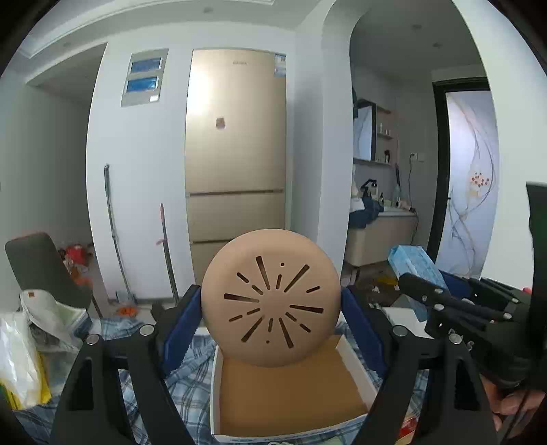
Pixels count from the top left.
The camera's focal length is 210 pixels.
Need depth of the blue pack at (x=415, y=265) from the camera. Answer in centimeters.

14.6 centimeters

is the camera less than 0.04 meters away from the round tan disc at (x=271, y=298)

no

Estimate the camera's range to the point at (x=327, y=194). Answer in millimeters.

1274 millimeters

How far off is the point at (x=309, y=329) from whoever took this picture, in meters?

0.101 meters

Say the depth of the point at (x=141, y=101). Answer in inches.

43.5 inches

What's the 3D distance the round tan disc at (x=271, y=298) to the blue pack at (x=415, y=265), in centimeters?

12.9 centimeters

